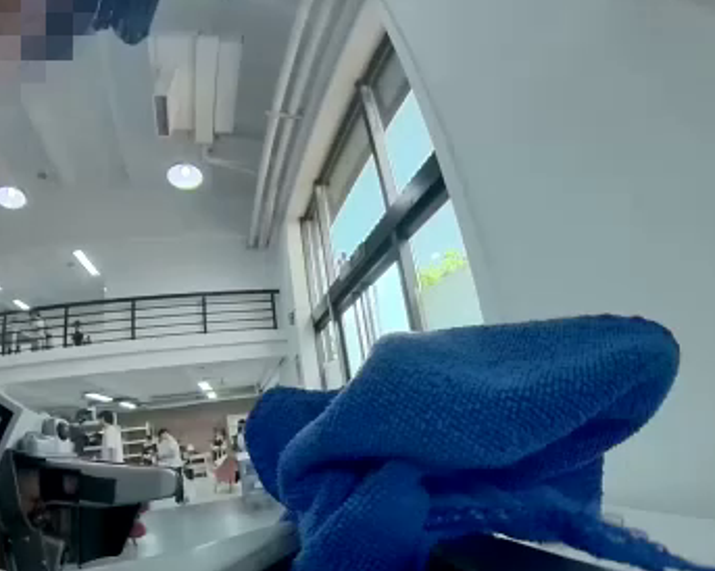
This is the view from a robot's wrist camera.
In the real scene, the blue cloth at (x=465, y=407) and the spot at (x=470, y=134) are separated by 1.7 m, point to point.
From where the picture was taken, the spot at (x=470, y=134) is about 1.5 m away.
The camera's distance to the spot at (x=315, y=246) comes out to 5.1 m.
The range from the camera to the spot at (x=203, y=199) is 5.8 m.
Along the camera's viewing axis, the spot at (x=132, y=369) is 4.7 m out.
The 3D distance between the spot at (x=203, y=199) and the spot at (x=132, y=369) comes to 3.4 m.
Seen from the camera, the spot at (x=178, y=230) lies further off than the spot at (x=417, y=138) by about 3.0 m.
